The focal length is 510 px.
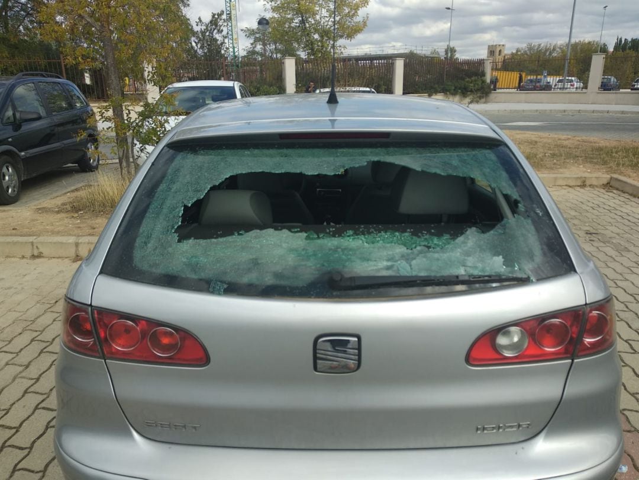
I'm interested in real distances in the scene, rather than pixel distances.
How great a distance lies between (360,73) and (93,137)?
21.4 metres

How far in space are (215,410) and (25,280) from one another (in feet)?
13.9

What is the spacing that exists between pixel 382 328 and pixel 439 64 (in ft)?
109

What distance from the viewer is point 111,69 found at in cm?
733

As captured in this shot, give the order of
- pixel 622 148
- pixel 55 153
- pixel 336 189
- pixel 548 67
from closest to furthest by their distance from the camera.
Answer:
pixel 336 189 < pixel 55 153 < pixel 622 148 < pixel 548 67

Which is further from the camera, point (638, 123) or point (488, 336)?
point (638, 123)

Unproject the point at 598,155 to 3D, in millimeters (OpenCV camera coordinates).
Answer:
(6039, -1825, 11133)

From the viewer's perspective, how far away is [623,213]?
7.02m

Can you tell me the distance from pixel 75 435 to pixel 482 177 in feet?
5.52

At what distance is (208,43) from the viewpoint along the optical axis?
38906 millimetres

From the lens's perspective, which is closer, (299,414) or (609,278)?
(299,414)

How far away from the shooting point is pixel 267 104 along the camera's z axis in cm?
251

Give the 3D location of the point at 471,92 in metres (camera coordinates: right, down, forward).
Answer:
(9.54, -9.28, 32.31)

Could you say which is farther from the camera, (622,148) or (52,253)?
(622,148)

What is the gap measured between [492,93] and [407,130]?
33847 mm

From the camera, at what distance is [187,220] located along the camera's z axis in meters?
2.01

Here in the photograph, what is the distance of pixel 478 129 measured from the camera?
197cm

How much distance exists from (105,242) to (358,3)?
1151 inches

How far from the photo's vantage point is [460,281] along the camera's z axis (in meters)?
1.55

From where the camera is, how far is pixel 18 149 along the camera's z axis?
7992mm

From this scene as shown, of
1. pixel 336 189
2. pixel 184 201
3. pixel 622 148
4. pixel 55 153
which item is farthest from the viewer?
pixel 622 148

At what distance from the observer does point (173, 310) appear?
4.98 ft

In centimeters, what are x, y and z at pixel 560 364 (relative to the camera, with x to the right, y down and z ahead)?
(72, 37, 154)
